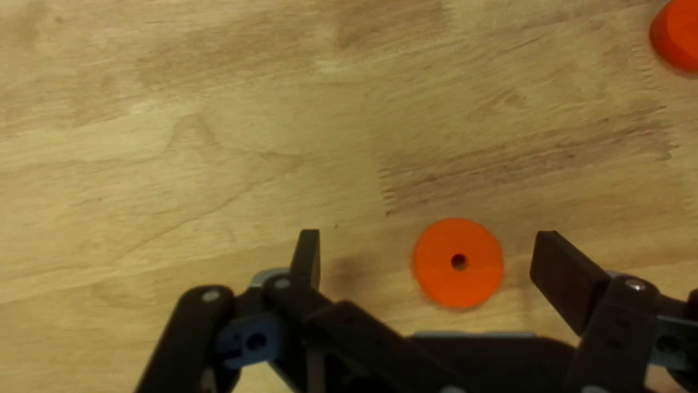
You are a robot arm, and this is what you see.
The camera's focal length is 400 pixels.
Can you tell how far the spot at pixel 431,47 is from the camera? 195 millimetres
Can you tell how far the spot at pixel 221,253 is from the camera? 181 millimetres
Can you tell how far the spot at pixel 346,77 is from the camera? 194 millimetres
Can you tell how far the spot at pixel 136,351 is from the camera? 175 millimetres
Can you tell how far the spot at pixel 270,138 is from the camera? 190 millimetres
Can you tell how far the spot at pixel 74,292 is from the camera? 181 millimetres
